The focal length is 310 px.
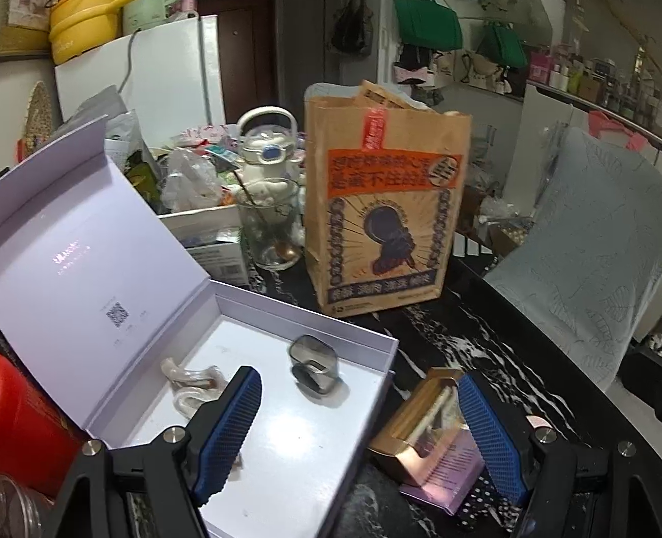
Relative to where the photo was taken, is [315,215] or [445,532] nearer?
[445,532]

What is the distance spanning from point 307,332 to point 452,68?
88.10 inches

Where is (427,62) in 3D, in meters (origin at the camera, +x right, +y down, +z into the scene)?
(0.562, -1.291, 1.555)

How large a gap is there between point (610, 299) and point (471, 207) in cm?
119.2

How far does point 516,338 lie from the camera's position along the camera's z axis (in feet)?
1.08

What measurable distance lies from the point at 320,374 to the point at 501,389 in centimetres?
19.4

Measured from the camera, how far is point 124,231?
287 millimetres

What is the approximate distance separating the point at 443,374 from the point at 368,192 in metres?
0.18

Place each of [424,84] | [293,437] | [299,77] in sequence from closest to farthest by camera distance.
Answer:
[293,437], [424,84], [299,77]

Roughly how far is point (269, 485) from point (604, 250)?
0.86m

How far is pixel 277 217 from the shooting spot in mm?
460

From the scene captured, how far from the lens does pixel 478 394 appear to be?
3.50 inches

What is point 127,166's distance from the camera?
17.92 inches

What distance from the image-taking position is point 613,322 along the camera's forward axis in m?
0.54

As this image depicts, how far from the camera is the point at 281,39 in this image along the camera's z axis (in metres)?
2.87

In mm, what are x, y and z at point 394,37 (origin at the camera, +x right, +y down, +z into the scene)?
(344, -1403, 1471)

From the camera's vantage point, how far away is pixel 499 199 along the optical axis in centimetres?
151.0

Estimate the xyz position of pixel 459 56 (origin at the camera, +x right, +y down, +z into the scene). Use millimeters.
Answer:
(879, -1564, 1734)

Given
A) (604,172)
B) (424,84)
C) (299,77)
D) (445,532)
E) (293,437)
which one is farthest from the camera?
(299,77)

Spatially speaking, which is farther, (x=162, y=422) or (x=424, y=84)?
(x=424, y=84)

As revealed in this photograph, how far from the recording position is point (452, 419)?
224 mm

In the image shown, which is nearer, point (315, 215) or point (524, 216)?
point (315, 215)

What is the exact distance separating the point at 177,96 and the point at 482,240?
1.55m
